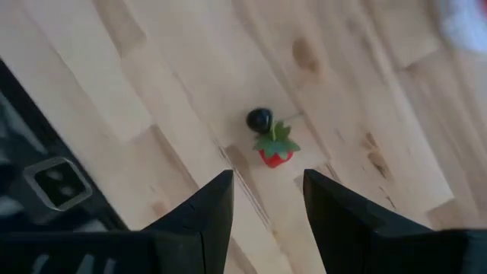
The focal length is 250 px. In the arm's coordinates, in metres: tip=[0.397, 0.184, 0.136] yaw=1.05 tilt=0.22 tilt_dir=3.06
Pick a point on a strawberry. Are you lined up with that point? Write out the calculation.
Strawberry: at (276, 147)
Going straight down, the gripper lands at: (271, 136)
Offset right in the picture ≈ 0.004 m
Offset up in the picture ≈ -0.009 m
Picture right, in the arm's axes = (cos(yaw), sin(yaw)) = (cos(1.05), sin(1.05)) = (0.498, 0.867)
Picture up, in the arm's axes = (-sin(yaw), cos(yaw)) = (-0.867, 0.498)
Move = offset right × picture right + offset up × picture up = 0.004 × (0.498, 0.867) + (-0.009) × (-0.867, 0.498) = (0.010, -0.001) m
New position = tip + move = (0.397, 0.184) + (0.010, -0.001) = (0.407, 0.183) m
Length of the move = √(0.010² + (-0.001)²) = 0.010 m
Lined up (within 0.02 m)? 0.010 < 0.02, so yes
